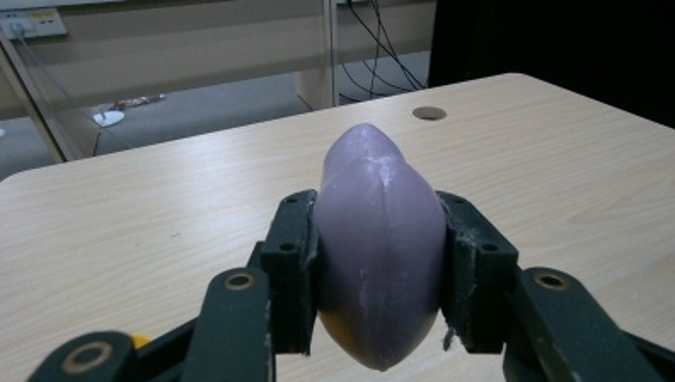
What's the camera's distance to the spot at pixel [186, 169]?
I'd estimate 45.6 cm.
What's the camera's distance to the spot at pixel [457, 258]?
I'd estimate 8.0 cm.
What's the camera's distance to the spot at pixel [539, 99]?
I'd estimate 59.9 cm.
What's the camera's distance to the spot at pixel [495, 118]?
I'd estimate 54.6 cm.
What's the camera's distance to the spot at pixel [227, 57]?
I'd estimate 185.6 cm.
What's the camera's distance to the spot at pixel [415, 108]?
I'd estimate 58.4 cm.
